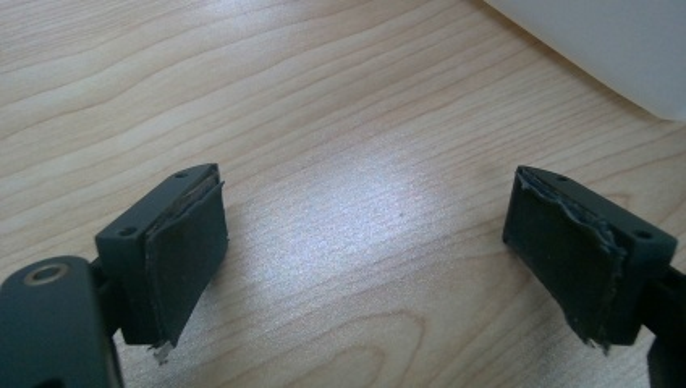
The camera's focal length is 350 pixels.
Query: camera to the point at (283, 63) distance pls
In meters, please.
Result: 0.129m
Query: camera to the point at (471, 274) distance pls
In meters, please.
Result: 0.098m
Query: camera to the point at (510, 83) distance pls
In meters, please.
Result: 0.128m
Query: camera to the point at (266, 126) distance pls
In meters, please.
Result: 0.117m
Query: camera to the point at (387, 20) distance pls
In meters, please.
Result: 0.140m
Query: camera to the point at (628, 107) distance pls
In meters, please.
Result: 0.125m
